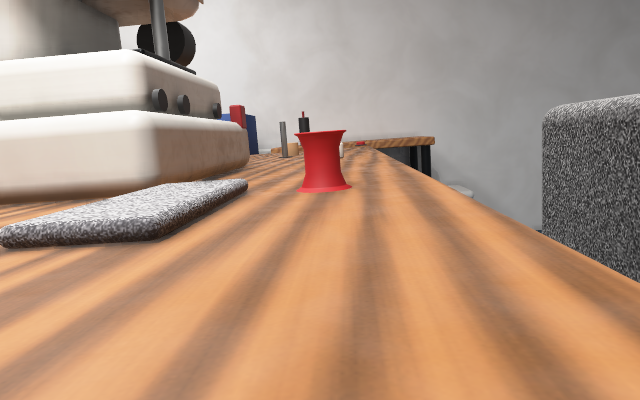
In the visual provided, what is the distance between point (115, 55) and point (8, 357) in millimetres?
602

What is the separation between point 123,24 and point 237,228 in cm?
90.3

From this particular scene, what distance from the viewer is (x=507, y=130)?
10.180ft

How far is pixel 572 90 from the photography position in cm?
303.3

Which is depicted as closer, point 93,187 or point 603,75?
point 93,187

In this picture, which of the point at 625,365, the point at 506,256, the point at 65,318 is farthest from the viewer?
the point at 506,256

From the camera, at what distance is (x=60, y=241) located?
0.975 ft

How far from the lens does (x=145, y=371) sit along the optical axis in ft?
0.404

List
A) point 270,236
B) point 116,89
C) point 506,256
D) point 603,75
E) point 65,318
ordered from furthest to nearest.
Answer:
1. point 603,75
2. point 116,89
3. point 270,236
4. point 506,256
5. point 65,318

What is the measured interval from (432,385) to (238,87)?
326.4 centimetres

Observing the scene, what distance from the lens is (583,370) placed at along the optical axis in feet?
0.353

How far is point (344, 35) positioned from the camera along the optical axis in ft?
10.102

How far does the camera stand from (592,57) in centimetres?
299.2

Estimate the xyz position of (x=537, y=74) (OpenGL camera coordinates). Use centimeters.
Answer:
(154.4, 89.1, -303.2)

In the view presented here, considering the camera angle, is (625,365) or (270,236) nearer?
(625,365)

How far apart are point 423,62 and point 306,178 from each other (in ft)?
9.295

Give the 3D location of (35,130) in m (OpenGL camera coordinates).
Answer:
(-0.385, 0.094, -0.578)

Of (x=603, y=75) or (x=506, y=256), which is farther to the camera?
(x=603, y=75)

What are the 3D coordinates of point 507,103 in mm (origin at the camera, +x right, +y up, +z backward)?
(1350, 695, -3075)

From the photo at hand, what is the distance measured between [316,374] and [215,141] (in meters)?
0.781

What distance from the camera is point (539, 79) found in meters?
3.037

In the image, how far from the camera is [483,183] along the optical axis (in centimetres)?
317.0

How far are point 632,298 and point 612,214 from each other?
0.553 meters
